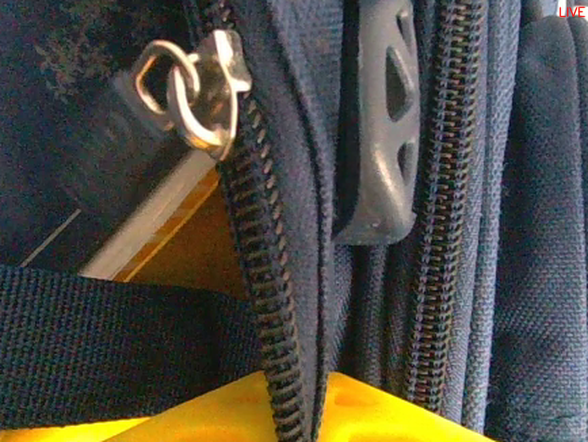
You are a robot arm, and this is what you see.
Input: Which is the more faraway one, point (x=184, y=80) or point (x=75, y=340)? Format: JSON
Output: {"answer": "point (x=75, y=340)"}
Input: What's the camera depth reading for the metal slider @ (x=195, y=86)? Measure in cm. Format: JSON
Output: {"answer_cm": 6}
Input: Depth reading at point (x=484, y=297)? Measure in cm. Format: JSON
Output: {"answer_cm": 10}
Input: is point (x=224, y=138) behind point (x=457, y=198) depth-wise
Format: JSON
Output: {"answer": false}
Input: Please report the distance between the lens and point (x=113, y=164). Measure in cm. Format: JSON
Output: {"answer_cm": 8}
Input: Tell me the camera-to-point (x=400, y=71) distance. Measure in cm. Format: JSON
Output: {"answer_cm": 7}
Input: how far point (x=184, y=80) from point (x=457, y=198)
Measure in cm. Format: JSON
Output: {"answer_cm": 5}
